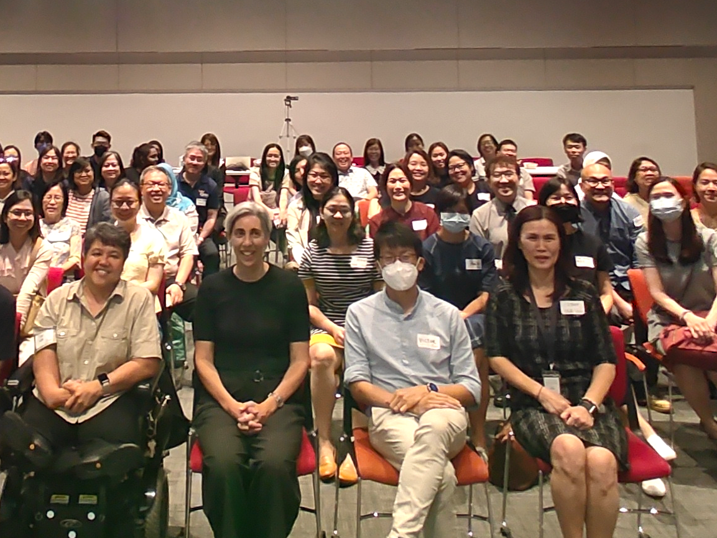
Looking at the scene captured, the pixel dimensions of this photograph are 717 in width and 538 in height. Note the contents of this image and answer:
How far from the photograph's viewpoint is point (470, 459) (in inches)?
101

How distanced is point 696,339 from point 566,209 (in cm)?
88

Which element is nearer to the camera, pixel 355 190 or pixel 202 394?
pixel 202 394

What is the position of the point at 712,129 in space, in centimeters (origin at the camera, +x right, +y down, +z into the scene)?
(456, -182, 1131)

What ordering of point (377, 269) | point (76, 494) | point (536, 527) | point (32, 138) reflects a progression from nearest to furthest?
point (76, 494) < point (536, 527) < point (377, 269) < point (32, 138)

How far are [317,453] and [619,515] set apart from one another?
134cm

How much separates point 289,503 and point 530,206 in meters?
1.57

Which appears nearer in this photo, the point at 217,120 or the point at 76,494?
the point at 76,494

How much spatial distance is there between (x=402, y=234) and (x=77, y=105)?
27.7 feet

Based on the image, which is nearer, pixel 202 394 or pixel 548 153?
pixel 202 394

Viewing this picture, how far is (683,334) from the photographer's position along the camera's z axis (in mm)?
3995

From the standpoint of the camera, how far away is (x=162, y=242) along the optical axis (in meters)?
4.17

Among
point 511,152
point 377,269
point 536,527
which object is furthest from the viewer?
point 511,152

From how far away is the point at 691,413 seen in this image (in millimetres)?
4984

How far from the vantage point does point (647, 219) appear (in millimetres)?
4471

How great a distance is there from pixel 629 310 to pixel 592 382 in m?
1.58

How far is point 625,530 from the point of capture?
3267 mm

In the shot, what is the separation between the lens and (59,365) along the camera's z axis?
2.61m

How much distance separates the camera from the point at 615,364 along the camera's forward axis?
9.58 ft

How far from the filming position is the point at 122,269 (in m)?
2.66

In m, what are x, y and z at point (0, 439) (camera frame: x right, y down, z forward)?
(-1.19, 0.56, 2.27)

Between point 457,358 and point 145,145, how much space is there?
4.91m

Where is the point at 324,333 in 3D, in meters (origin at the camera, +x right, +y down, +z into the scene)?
(-0.20, 0.32, 3.62)
